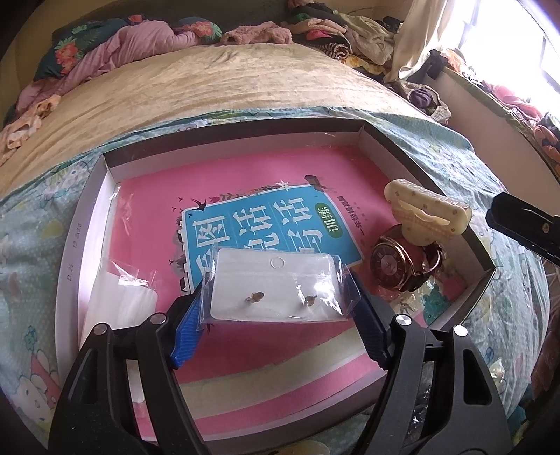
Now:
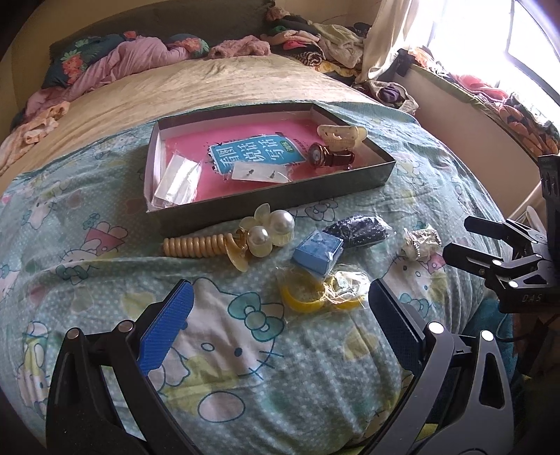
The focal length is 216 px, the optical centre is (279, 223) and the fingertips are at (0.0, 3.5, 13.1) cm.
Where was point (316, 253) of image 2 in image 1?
out of view
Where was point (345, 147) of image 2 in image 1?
[433, 240]
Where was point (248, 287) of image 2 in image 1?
out of view
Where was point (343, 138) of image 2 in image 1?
[434, 223]
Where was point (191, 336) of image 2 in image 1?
out of view
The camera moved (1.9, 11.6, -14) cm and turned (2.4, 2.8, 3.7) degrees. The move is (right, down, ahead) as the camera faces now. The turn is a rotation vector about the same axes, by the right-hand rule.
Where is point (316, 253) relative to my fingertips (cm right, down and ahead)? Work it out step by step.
Match in image 1: out of view, so can't triangulate
Estimated depth: about 16.1 cm
Right of the camera = (x - centre x) * depth / focal length = (316 - 279) * 16.1 / 216 = 2.8 cm
Down from the camera = (y - centre y) * depth / focal length = (253 - 223) * 16.1 / 216 = 2.2 cm
From the fingertips = (right, down, depth) - fingertips = (2.8, 2.2, 16.1) - (0.0, 3.5, 13.1) = (2.8, -1.3, 3.0) cm
Would closing now pinch that exact spot? no
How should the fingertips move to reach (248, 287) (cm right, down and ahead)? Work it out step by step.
Match in image 1: out of view, so can't triangulate
Estimated depth: about 16.7 cm
Right of the camera: about -2.5 cm
Down from the camera: about 5.2 cm
From the fingertips = (right, down, depth) - fingertips = (-2.5, 5.2, 16.7) - (0.0, 3.5, 13.1) = (-2.5, 1.7, 3.6) cm
Would closing now pinch that exact spot? no
